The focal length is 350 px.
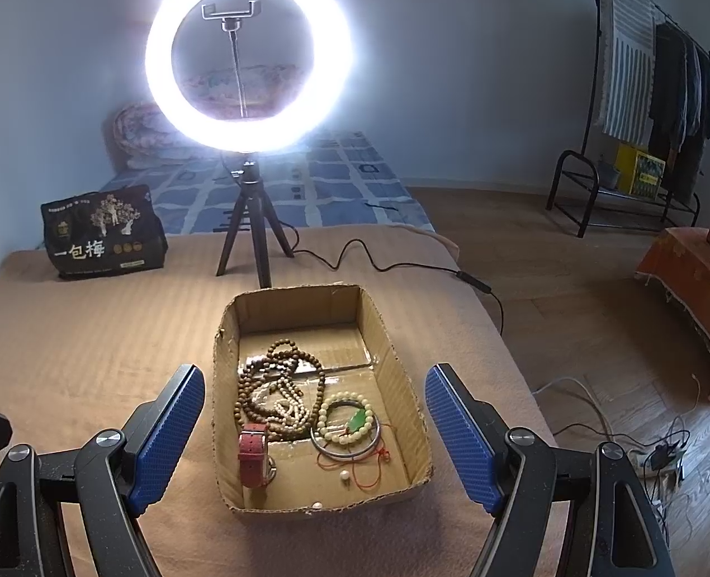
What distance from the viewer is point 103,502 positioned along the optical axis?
0.04 m

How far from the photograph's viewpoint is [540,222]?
62.01 inches

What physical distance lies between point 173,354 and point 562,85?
2.23m

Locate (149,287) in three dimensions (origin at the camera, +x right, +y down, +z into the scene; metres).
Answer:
(-0.337, 0.001, 0.495)

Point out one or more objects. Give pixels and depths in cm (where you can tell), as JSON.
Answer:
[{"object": "black snack bag", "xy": [102, 237], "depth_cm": 47.6}, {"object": "red watch strap", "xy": [252, 455], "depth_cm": 24.0}, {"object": "tan blanket", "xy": [88, 341], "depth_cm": 38.3}, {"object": "lit ring light", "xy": [248, 53]}, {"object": "thin metal bangle", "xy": [373, 444]}, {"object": "small pale bead", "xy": [346, 475], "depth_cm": 28.3}]

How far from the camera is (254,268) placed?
559 millimetres

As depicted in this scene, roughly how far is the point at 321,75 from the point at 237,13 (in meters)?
0.13

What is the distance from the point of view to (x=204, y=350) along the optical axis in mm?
404

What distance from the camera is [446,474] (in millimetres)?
297

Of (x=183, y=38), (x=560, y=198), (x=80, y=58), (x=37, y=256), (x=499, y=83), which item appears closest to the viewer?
(x=183, y=38)

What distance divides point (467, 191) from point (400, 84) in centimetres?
70.2

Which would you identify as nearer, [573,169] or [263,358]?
[263,358]

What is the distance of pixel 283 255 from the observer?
591 millimetres

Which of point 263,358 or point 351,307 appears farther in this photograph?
point 351,307

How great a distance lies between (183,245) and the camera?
0.60 metres

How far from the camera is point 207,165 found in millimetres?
1033

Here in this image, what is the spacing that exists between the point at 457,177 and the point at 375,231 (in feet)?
4.43

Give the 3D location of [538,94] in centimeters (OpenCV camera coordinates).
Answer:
(108.5, -107.5, 152.9)
